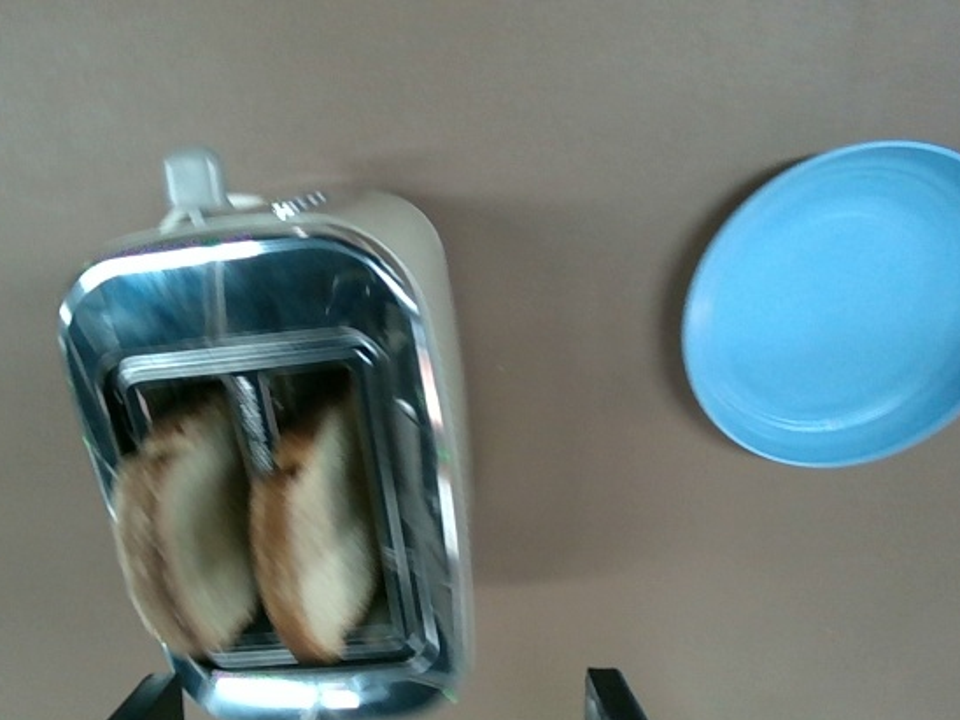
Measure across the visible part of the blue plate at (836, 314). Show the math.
Real size ~ 19.7 cm
Edges: (834, 151), (834, 465)
Size in pixels = 465 - 151 = 314 px
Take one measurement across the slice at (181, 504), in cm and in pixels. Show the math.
Real size ~ 10.1 cm
Edges: (174, 415), (193, 656)
Size in pixels = sqrt((193 - 174)**2 + (656 - 415)**2) = 242 px
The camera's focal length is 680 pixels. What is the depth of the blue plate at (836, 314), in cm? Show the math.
Distance from the camera = focal length * real size / size in pixels = 680 * 19.7 / 314 = 42.7 cm
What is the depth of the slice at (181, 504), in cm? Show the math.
Distance from the camera = focal length * real size / size in pixels = 680 * 10.1 / 242 = 28.4 cm
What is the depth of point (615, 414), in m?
0.462
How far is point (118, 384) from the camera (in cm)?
27.3
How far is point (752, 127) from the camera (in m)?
0.389
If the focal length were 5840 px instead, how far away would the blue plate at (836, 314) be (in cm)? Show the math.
Distance from the camera = focal length * real size / size in pixels = 5840 * 19.7 / 314 = 366.4 cm
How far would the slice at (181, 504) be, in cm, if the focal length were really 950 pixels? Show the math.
Distance from the camera = focal length * real size / size in pixels = 950 * 10.1 / 242 = 39.6 cm
